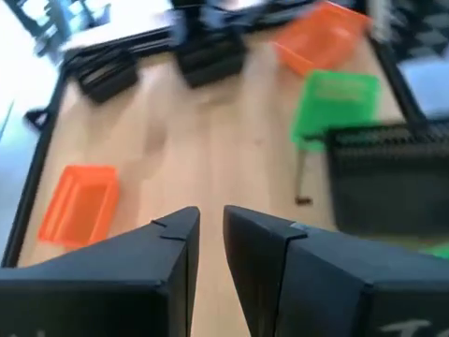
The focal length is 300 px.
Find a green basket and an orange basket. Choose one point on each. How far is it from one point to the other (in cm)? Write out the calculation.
Green basket: pixel (338, 103), depth ≈ 56.4 cm
Orange basket: pixel (78, 219), depth ≈ 60.7 cm
Difference across the image ≈ 55.0 cm
Depth difference = 60.7 - 56.4 = 4.3 cm
Total distance = sqrt(difference across the image^2 + depth difference^2) = sqrt(55.0^2 + 4.3^2) = 55.2 cm
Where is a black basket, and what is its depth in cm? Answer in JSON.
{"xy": [404, 167], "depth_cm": 47.4}
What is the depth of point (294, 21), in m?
0.714
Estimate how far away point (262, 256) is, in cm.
6.9
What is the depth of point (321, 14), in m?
0.653
